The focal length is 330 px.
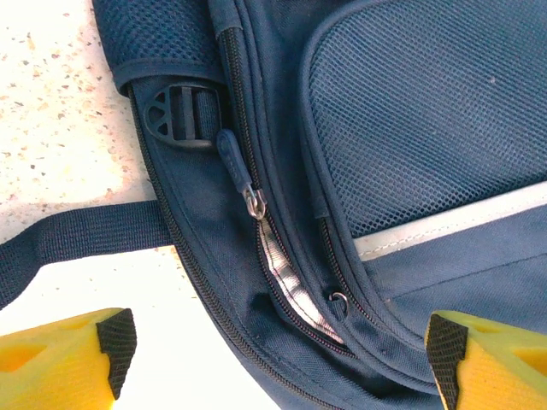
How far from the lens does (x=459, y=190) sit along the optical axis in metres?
0.141

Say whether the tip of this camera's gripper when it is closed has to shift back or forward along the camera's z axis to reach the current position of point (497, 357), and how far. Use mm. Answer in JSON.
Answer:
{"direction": "back", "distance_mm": 29}

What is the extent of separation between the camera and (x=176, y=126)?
0.160 metres

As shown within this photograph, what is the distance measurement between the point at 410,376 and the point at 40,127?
215 mm

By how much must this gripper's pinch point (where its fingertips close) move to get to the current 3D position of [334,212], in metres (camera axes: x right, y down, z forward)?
(0.023, -0.031, 0.038)

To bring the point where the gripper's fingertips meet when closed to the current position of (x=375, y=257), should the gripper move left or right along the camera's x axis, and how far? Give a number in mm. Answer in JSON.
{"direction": "right", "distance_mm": 40}

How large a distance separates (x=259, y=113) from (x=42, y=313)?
13.8 cm

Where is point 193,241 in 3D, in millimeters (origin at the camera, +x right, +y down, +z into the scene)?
(-38, 18, 159)

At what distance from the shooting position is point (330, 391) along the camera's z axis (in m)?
0.161

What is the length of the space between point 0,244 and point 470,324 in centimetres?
18.3

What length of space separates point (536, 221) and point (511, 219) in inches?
0.49

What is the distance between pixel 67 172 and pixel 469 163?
190mm

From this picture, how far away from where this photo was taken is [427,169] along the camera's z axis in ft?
0.459

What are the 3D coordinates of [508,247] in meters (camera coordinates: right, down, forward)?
(0.102, 0.019, 0.143)

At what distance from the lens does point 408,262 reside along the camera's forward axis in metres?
0.135

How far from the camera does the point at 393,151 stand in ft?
0.450

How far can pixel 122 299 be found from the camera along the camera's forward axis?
170 mm

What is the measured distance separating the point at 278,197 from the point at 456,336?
0.087 metres

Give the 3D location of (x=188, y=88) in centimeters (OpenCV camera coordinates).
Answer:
(-4.1, -5.6, 16.1)

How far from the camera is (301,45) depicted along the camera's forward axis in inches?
5.81

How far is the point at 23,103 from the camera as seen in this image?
6.29 inches

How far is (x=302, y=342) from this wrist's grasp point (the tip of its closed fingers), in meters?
0.076
